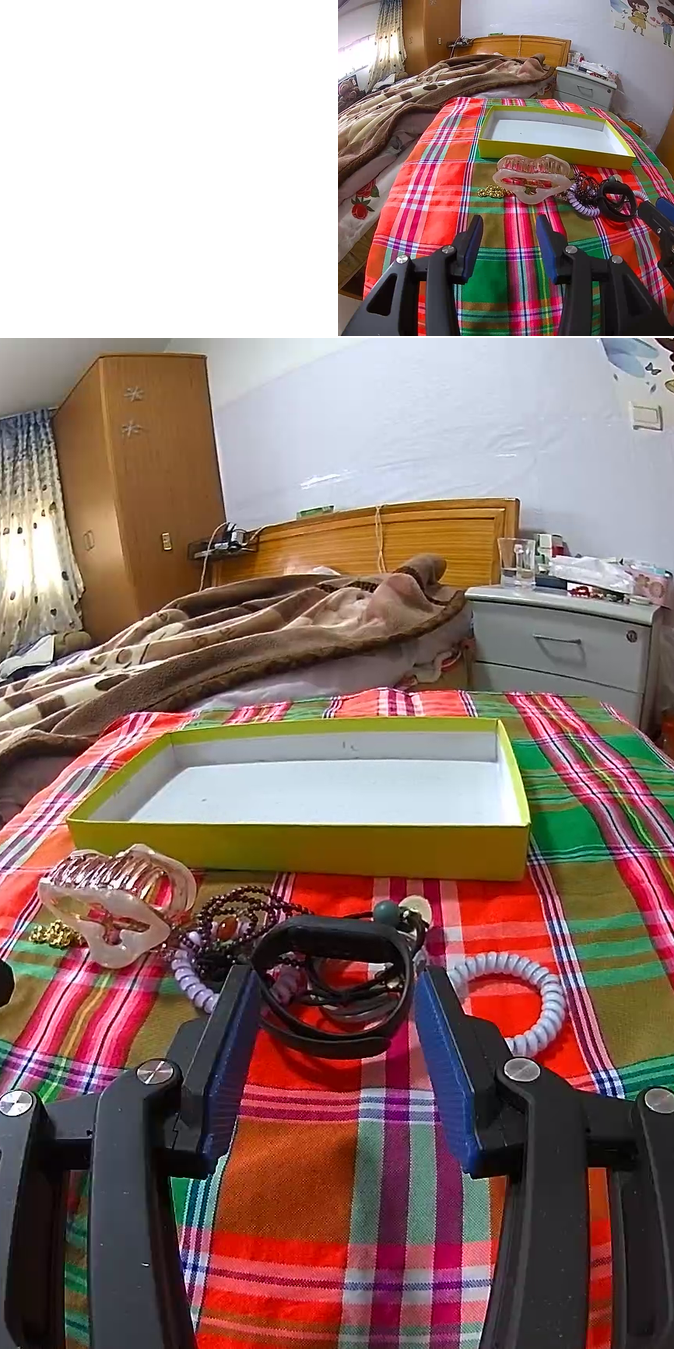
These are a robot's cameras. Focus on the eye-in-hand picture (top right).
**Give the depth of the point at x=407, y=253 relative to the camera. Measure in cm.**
12.8 cm

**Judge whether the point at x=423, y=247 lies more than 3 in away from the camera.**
yes

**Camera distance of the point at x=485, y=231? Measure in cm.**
15.9 cm

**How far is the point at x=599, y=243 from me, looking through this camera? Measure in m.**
0.142 m

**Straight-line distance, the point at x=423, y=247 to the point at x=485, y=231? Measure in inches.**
2.8 in

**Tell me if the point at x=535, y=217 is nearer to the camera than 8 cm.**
no

